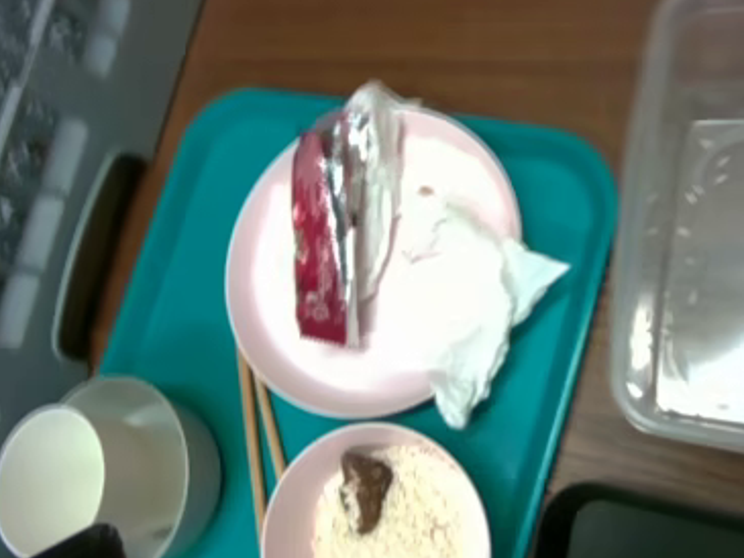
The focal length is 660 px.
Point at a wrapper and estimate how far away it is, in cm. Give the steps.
Pixel: (337, 222)
Edges: (342, 344), (349, 98)
Size in pixels = sqrt((349 - 342)^2 + (344 - 98)^2) = 246 px
Actual size ≈ 14.2 cm
Distance = focal length * actual size / size in pixels = 660 * 14.2 / 246 = 38.1 cm
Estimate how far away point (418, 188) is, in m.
0.40
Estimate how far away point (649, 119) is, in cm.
26.1
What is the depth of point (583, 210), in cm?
36.7
